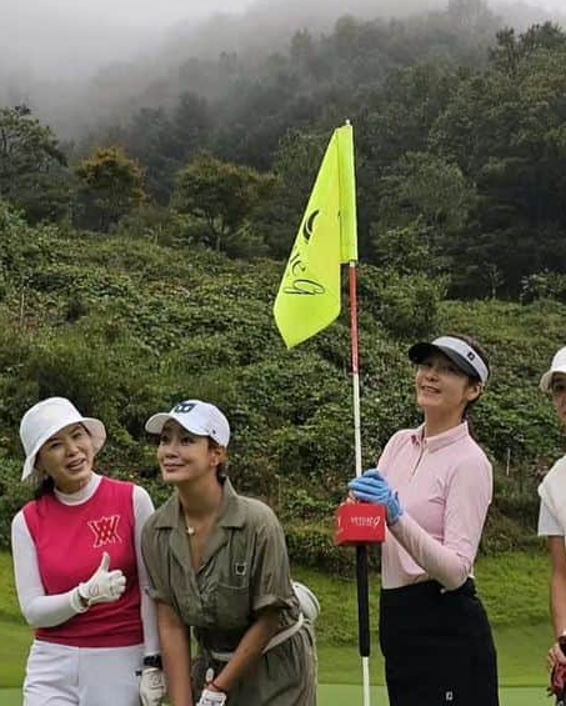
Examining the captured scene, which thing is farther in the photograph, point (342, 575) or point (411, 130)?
point (411, 130)

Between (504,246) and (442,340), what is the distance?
5152 centimetres

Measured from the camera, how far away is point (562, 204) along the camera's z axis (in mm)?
57714

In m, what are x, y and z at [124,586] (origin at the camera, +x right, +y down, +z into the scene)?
(-0.49, 0.72, 4.58)

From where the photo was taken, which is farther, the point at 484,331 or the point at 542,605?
the point at 484,331

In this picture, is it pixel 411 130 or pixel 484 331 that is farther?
pixel 411 130

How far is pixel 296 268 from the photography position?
17.9ft

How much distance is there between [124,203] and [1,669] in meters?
38.0

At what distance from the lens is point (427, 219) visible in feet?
177

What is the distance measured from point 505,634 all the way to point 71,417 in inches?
695

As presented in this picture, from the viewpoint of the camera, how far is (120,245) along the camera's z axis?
40.8 metres

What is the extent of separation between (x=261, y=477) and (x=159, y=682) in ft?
70.5

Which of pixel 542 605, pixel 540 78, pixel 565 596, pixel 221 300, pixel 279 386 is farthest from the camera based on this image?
pixel 540 78

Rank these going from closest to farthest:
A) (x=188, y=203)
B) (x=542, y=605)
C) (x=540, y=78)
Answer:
(x=542, y=605) < (x=188, y=203) < (x=540, y=78)

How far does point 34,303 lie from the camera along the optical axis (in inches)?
1316

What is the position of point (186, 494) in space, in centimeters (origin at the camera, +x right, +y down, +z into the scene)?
(-29, 43, 452)

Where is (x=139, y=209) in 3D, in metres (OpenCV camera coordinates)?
(-4.73, -4.77, 48.34)

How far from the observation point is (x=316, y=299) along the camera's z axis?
17.4ft

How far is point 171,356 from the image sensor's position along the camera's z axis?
30689 millimetres

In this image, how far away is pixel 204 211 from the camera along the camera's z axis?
4967 centimetres

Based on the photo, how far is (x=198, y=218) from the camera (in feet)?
152

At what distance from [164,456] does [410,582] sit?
847 mm

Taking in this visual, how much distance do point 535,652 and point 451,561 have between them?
1736 centimetres
